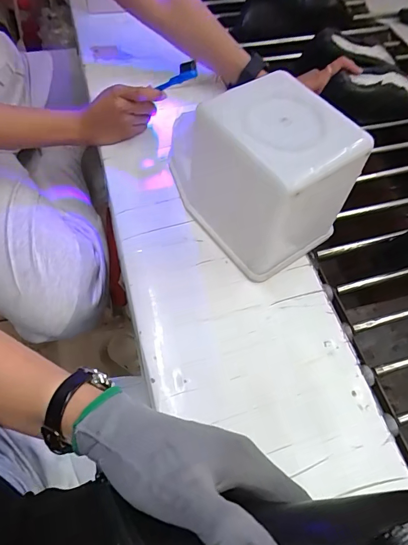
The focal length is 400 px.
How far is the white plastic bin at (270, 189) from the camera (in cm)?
46.7
